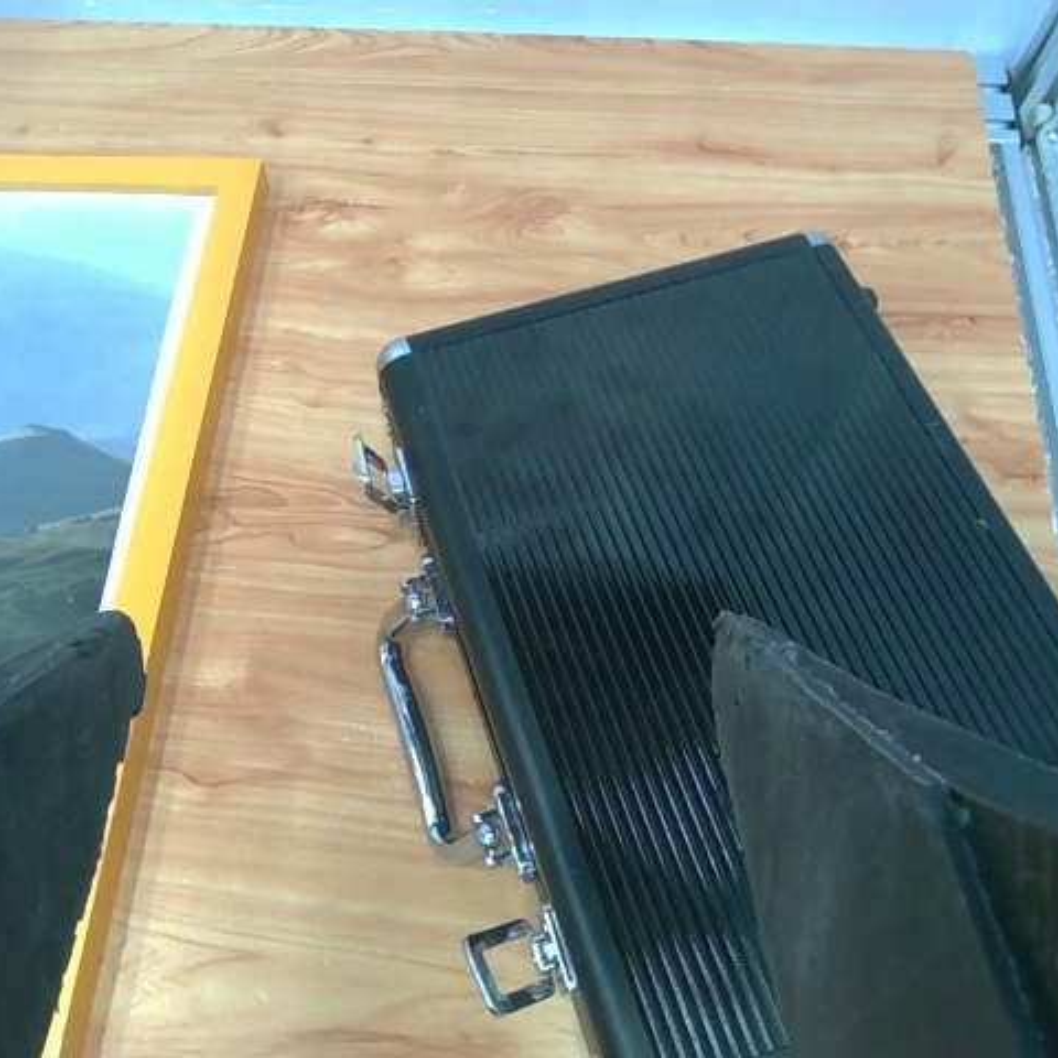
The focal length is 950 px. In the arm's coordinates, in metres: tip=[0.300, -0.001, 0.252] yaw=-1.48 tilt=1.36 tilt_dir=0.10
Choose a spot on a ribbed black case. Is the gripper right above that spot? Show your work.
Ribbed black case: pixel (721, 486)
Spot straight below the gripper: (463, 855)
Error right in the image ≈ 0.099 m
Error up in the image ≈ 0.124 m
Image right, in the arm's axes = (cos(yaw), sin(yaw)) = (cos(-1.48), sin(-1.48)) = (0.091, -0.996)
Image up, in the arm's axes = (-sin(yaw), cos(yaw)) = (0.996, 0.091)
Move = error right × image right + error up × image up = 0.099 × (0.091, -0.996) + 0.124 × (0.996, 0.091) = (0.133, -0.087) m
Target = tip + move = (0.300, -0.001) + (0.133, -0.087) = (0.433, -0.088) m
Length of the move = √(0.133² + (-0.087)²) = 0.159 m
Lined up (within 0.02 m)? 0.159 ≥ 0.02, so no
